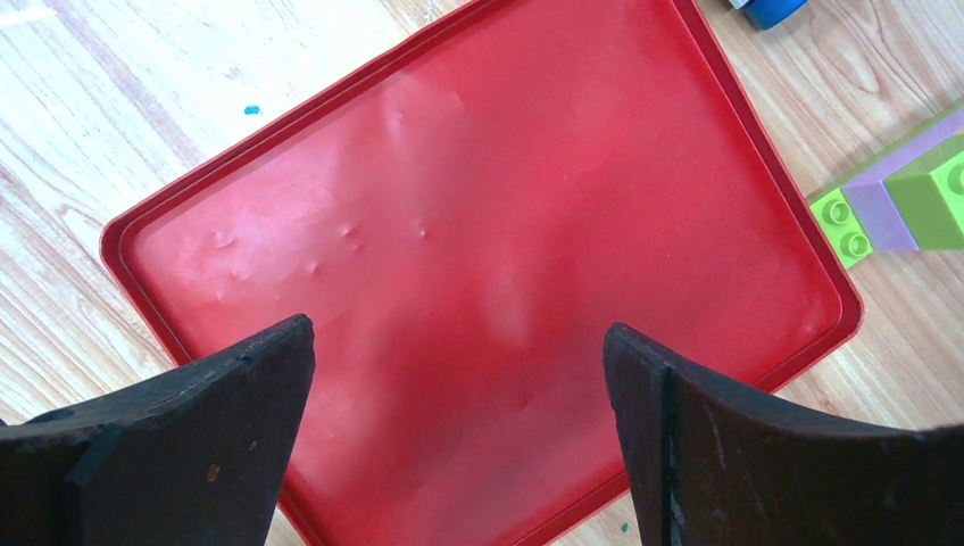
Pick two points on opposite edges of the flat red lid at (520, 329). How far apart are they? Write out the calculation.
Physical size ≈ 20.4 cm
Endpoints: (360, 68), (621, 493)
Size in pixels = √((621 - 360)² + (493 - 68)²) = 499 px
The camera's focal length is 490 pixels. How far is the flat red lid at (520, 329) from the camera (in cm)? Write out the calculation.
Depth = focal length × physical size / size in pixels = 490 × 20.4 / 499 = 20.0 cm
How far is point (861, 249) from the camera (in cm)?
20.3
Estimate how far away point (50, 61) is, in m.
0.186
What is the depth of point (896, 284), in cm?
21.6
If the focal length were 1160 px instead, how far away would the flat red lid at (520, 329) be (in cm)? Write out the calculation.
Depth = focal length × physical size / size in pixels = 1160 × 20.4 / 499 = 47.4 cm
